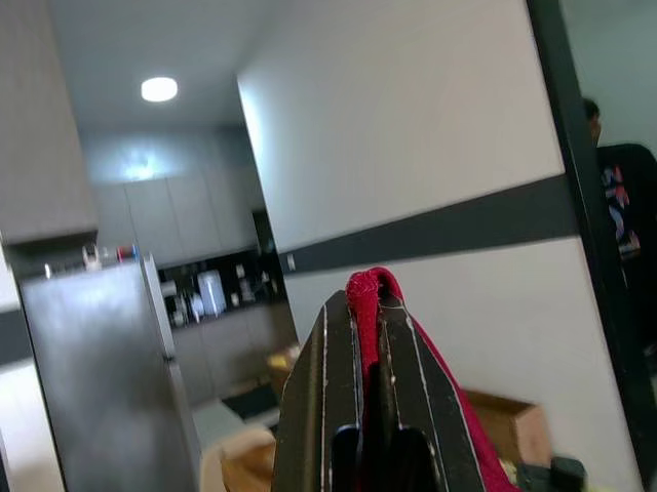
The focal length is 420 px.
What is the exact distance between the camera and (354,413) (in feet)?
0.221

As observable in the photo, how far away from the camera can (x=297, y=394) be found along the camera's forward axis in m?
0.073

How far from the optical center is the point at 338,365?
2.96 inches

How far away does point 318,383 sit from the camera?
72mm

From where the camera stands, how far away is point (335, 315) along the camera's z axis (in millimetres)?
88

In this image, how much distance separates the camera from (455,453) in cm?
6.2

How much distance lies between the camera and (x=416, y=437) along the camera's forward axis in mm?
64

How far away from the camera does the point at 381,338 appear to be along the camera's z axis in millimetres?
81

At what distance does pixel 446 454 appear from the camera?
62 mm
